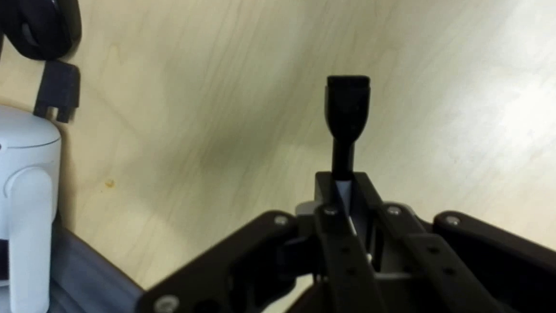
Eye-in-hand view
ok so pixel (542,183) and the marker near (347,113), which one is further away from the camera in this shot pixel (542,183)
Give the 3D distance separating pixel (329,2) and the marker near (347,113). (in inches) No need to be exact. 6
Judging from the image, how far is pixel (542,183) from pixel (207,78) in inches? No need to be exact. 11
